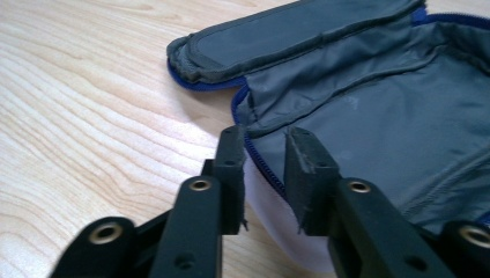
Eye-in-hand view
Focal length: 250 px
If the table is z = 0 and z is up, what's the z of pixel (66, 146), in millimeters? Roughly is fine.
It's 0 millimeters up.
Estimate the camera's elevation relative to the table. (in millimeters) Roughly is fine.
It's 148 millimeters up.
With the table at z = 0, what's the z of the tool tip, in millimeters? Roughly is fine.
The tips are 51 millimeters up.
